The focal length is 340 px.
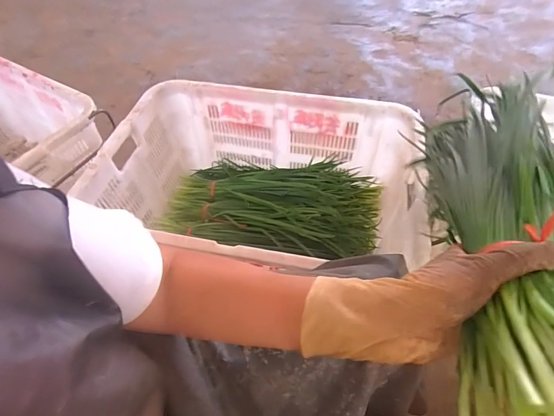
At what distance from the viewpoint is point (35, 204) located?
0.20 metres

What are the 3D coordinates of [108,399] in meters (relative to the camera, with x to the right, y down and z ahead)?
(-0.112, 0.127, 0.228)

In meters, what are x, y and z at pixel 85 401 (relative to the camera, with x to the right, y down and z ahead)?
(-0.115, 0.116, 0.207)

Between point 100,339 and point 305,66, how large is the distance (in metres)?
1.64

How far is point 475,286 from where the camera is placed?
0.23 metres

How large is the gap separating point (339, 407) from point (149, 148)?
2.454ft

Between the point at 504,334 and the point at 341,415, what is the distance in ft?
0.73

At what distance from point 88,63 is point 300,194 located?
1399mm

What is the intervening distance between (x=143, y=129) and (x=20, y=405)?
76.6cm

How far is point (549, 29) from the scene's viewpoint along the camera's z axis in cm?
195.1

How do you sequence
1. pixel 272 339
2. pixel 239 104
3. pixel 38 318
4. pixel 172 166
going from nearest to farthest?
1. pixel 38 318
2. pixel 272 339
3. pixel 239 104
4. pixel 172 166

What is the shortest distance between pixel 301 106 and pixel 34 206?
74.1cm

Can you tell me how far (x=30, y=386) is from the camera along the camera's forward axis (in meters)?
0.18

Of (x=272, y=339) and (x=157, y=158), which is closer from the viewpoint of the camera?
(x=272, y=339)

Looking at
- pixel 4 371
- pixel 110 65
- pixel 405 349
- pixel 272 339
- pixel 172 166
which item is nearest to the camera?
pixel 4 371

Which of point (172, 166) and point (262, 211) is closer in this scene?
point (262, 211)

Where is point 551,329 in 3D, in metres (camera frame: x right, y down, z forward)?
(0.163, 0.072, 0.205)

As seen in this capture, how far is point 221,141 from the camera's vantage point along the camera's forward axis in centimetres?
102.6

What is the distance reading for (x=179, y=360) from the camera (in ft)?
1.20

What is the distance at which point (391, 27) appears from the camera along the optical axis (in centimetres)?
195.6

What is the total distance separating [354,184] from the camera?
0.99 meters

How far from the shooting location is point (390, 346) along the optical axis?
0.776 ft

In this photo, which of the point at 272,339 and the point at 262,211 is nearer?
the point at 272,339
